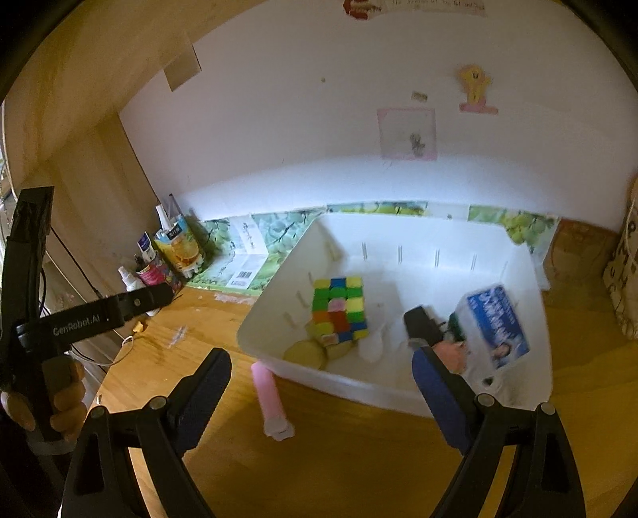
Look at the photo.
### Of the pink tube seen at [269, 399] and pixel [369, 199], which one is farther from the camera?
pixel [369, 199]

### How far off is the white bin seen at [359, 389] from the puzzle cube seen at [339, 311], in cm?
8.4cm

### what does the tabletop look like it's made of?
it looks like it's made of wood.

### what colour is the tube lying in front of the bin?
the tube is pink with a whitish end.

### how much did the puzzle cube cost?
i can't tell the cube's price from a photo.

